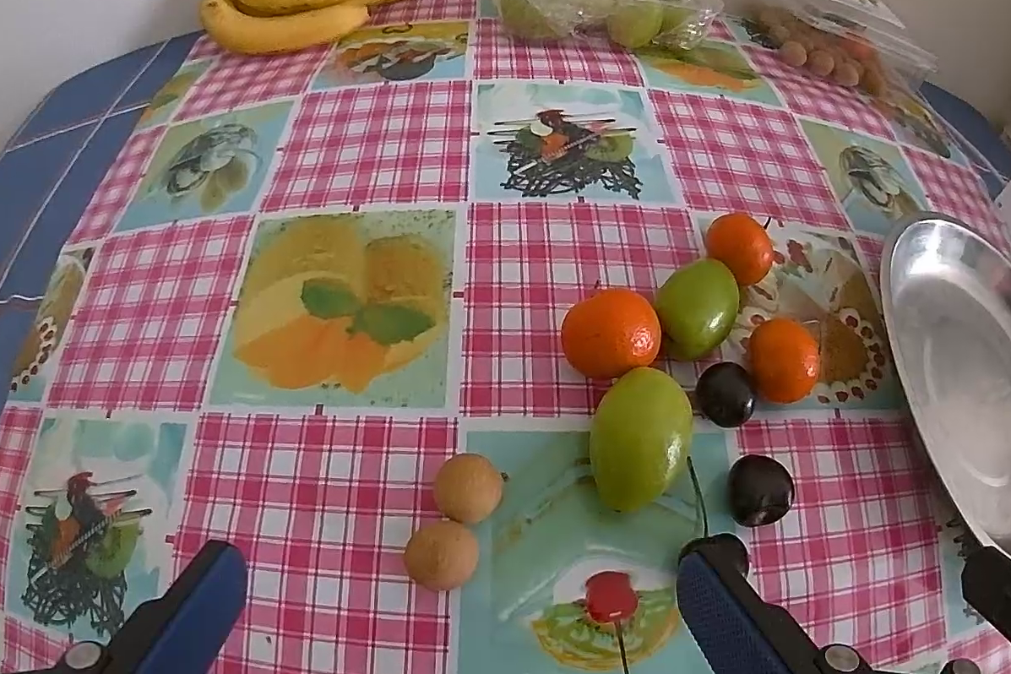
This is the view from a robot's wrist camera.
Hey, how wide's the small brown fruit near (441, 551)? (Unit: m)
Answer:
0.025 m.
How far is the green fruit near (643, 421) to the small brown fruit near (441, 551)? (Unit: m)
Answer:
0.083 m.
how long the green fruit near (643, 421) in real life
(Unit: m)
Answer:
0.053 m.
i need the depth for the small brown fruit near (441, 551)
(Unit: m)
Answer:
0.172 m.
